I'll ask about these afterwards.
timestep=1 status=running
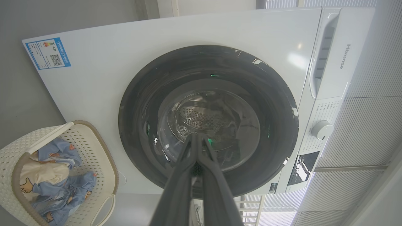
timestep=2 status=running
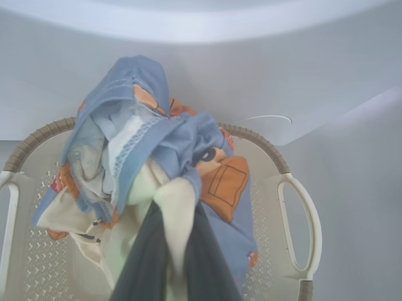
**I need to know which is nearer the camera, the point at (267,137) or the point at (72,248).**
That would be the point at (72,248).

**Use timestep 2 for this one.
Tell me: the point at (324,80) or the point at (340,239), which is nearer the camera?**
The point at (324,80), it seems.

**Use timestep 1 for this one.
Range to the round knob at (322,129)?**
42.0 centimeters.

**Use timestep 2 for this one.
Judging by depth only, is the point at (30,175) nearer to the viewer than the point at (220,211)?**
nope

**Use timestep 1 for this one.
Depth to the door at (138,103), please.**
38.5 centimeters, roughly.

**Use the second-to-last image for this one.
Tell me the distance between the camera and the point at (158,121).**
Roughly 44.2 centimeters from the viewpoint.

